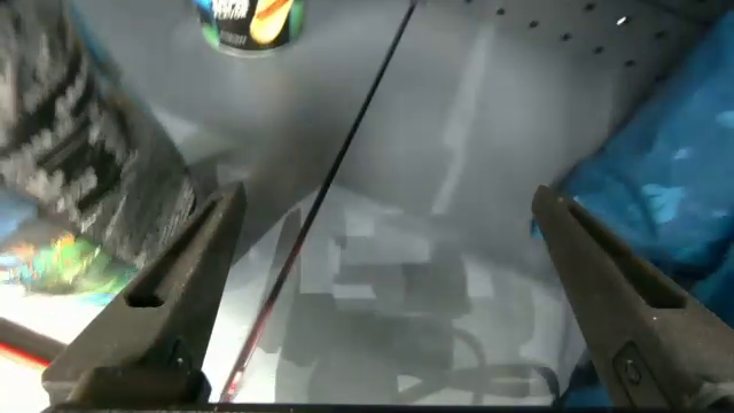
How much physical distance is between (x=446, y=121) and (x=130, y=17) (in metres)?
0.228

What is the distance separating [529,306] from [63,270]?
0.636 ft

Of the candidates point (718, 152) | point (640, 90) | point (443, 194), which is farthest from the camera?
point (640, 90)

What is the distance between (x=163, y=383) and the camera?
6.1cm

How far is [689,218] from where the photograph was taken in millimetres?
161

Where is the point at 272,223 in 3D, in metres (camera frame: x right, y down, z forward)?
(-0.049, 0.008, 0.197)

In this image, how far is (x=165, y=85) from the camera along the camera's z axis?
0.765 feet

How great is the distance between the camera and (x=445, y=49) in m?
0.270

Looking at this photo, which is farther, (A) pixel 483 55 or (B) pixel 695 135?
(A) pixel 483 55

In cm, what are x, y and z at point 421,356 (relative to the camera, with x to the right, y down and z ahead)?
(2.7, 7.1, 17.7)

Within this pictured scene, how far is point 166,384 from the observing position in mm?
62

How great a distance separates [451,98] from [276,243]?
15.1 centimetres

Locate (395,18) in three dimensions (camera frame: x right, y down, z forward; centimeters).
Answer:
(2.2, -14.1, 27.8)

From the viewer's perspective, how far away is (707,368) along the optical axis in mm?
61

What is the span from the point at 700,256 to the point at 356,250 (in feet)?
0.512

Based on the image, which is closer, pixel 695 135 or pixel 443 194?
pixel 695 135

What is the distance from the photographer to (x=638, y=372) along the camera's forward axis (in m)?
0.073

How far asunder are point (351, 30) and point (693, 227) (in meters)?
0.231

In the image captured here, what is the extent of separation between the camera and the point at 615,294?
3.12 inches

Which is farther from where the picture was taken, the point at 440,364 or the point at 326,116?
the point at 326,116

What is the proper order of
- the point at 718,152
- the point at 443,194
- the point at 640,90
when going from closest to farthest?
the point at 718,152 < the point at 443,194 < the point at 640,90

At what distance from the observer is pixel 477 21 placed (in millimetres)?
283
